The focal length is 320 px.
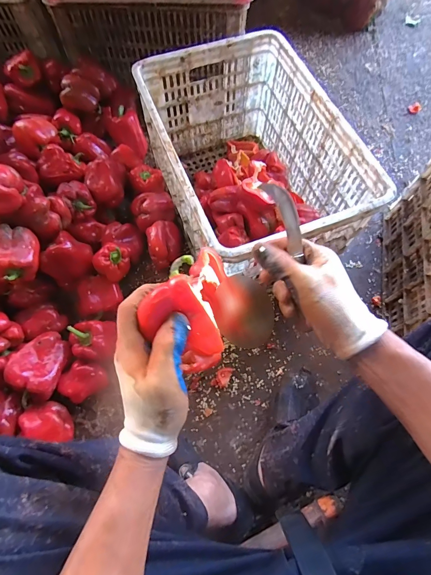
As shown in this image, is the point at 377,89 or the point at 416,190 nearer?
the point at 416,190

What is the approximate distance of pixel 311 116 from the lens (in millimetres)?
677

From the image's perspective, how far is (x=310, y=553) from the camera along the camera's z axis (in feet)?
1.069

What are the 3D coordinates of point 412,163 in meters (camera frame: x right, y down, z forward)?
(0.536, -0.339, 0.864)

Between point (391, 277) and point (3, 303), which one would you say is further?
point (391, 277)

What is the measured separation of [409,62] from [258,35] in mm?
589

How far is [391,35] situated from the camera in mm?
1025

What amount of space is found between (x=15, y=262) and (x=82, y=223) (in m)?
0.187

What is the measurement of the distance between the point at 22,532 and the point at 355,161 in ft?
2.315

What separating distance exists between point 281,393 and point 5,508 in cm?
49.1

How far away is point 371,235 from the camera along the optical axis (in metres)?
0.829

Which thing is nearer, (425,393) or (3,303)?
(425,393)

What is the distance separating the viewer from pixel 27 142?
0.785m

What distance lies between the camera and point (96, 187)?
744 mm

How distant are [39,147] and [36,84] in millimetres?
196

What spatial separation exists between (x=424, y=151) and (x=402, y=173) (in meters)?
0.084

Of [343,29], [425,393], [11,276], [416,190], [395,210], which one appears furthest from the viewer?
[343,29]

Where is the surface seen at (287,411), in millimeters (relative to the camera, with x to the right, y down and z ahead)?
(140, 241, 617)

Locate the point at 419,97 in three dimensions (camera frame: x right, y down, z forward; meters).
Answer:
(0.598, -0.557, 0.933)

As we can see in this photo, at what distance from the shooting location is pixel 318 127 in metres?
0.669

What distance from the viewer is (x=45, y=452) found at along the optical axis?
325 millimetres

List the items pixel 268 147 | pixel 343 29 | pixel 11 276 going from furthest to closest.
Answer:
pixel 343 29, pixel 268 147, pixel 11 276

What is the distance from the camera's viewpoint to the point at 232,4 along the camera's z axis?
2.421 feet
